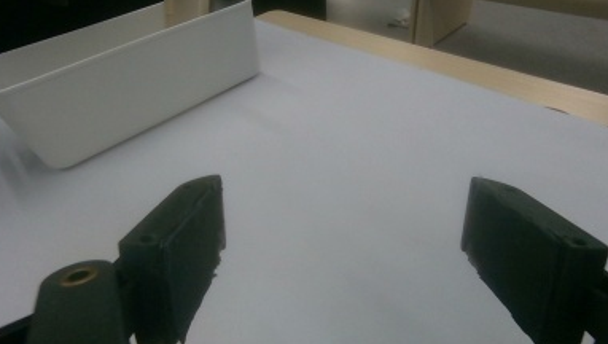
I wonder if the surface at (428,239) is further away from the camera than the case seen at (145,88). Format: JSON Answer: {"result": false}
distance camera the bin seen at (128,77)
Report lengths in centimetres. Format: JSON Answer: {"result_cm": 34.7}
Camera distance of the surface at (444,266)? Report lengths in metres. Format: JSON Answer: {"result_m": 0.233}
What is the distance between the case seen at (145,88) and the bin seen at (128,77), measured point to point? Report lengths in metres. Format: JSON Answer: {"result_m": 0.021}
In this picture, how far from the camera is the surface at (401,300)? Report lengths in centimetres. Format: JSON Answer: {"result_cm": 22.0}
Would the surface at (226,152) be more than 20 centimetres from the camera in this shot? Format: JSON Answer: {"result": true}
